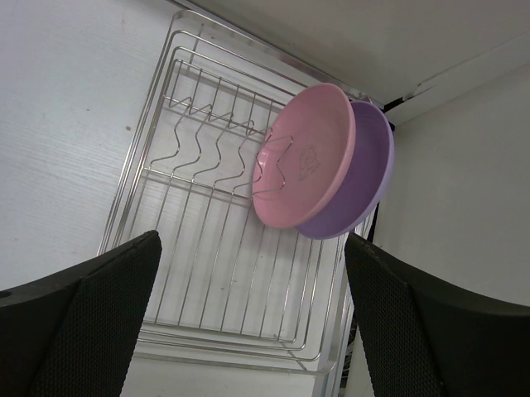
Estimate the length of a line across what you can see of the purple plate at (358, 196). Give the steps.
Actual size: about 16.6 cm
Opposite edges: (327, 237), (383, 113)
Apparent size = sqrt((383 - 327)^2 + (237 - 113)^2) = 136 px
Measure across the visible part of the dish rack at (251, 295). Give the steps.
Actual size: about 52.1 cm
Opposite edges: (218, 364), (249, 37)
Apparent size = sqrt((249 - 218)^2 + (364 - 37)^2) = 328 px
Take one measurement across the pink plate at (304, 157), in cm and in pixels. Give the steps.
Actual size: about 18.9 cm
Opposite edges: (273, 227), (337, 86)
Apparent size = sqrt((337 - 273)^2 + (227 - 86)^2) = 155 px
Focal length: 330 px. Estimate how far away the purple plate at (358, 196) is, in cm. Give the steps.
Distance from the camera = focal length * actual size / apparent size = 330 * 16.6 / 136 = 40.3 cm
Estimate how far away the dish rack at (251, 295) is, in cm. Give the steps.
Distance from the camera = focal length * actual size / apparent size = 330 * 52.1 / 328 = 52.4 cm
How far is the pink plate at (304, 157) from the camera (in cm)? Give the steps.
Distance from the camera = focal length * actual size / apparent size = 330 * 18.9 / 155 = 40.2 cm
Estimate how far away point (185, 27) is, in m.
0.50
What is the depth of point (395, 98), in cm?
63.6
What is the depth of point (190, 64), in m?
0.50
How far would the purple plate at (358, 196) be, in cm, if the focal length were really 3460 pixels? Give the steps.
Distance from the camera = focal length * actual size / apparent size = 3460 * 16.6 / 136 = 422.3 cm
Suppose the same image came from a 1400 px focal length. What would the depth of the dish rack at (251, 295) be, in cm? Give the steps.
Distance from the camera = focal length * actual size / apparent size = 1400 * 52.1 / 328 = 222.4 cm
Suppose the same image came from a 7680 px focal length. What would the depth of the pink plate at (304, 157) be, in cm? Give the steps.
Distance from the camera = focal length * actual size / apparent size = 7680 * 18.9 / 155 = 936.5 cm
